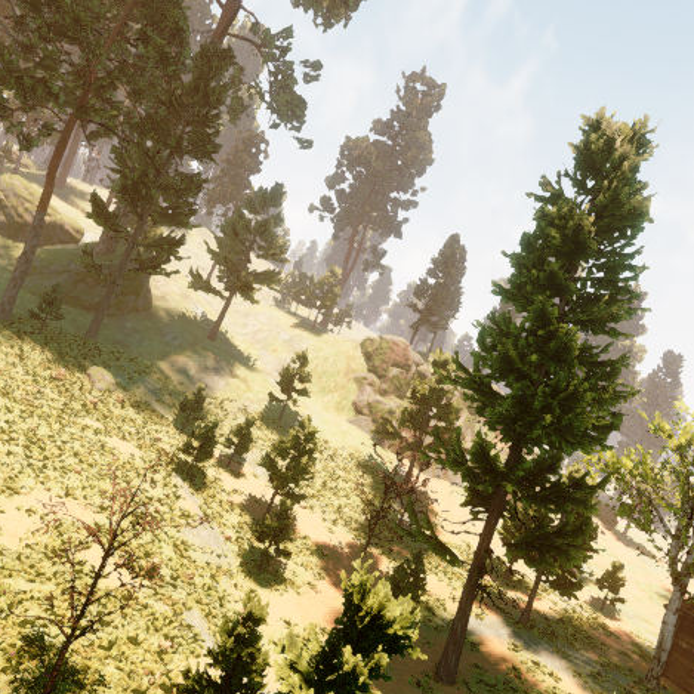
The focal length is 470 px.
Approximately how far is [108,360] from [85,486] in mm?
16602

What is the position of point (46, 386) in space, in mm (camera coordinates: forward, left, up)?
(25511, 16442, -2220)

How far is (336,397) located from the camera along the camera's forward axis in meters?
50.2

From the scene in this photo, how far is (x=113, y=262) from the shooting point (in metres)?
40.5

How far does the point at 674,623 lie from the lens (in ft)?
76.1

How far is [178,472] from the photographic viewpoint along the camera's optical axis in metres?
25.5

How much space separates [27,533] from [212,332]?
3226 cm

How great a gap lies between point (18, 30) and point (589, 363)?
127 ft

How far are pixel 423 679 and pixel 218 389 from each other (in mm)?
26850

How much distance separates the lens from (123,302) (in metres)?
41.9

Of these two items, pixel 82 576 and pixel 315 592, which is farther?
pixel 315 592

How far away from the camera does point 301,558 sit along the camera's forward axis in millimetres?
24238

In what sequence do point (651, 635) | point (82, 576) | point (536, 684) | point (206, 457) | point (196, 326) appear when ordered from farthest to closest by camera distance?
point (196, 326) > point (651, 635) > point (206, 457) > point (536, 684) > point (82, 576)

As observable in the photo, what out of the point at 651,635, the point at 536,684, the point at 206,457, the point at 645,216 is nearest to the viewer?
the point at 645,216

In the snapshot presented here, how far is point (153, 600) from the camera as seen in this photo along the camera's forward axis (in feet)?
50.9

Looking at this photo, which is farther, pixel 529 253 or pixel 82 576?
pixel 529 253

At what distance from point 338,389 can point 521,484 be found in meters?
31.6

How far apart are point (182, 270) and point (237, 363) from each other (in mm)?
34368

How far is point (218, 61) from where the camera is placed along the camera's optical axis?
3602cm

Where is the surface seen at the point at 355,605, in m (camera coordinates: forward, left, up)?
(6.82, -0.12, -3.77)

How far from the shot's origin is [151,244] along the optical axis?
3715cm

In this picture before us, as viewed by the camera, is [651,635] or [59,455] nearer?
[59,455]

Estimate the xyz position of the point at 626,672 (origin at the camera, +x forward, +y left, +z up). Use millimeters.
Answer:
(23781, -14026, -16385)
